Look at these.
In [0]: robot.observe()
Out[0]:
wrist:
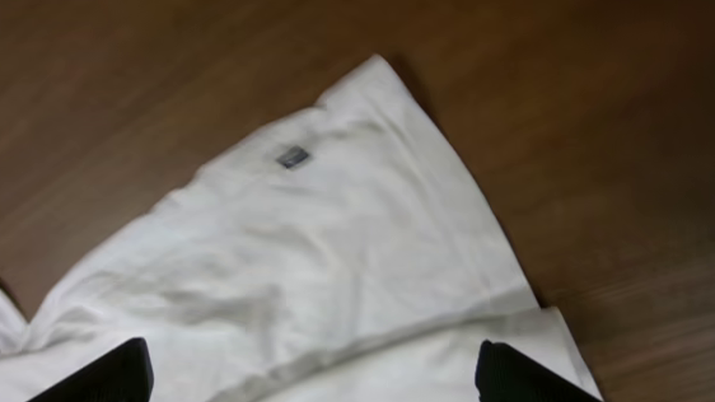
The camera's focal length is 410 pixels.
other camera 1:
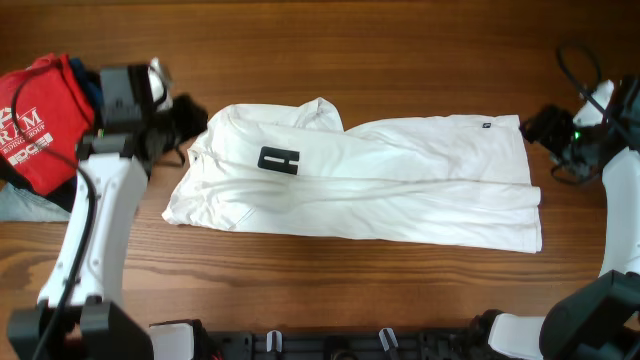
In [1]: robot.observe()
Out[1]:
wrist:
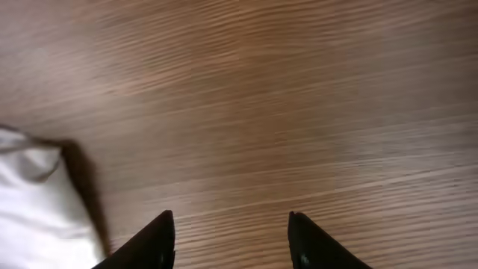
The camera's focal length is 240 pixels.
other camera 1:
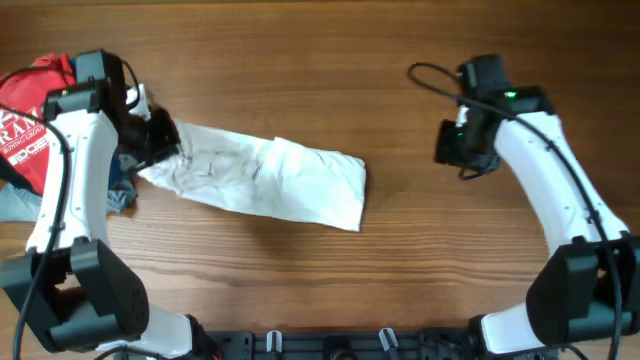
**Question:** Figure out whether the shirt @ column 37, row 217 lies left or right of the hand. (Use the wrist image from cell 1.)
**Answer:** Left

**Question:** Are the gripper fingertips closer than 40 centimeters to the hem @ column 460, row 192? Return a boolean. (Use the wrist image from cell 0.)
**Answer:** True

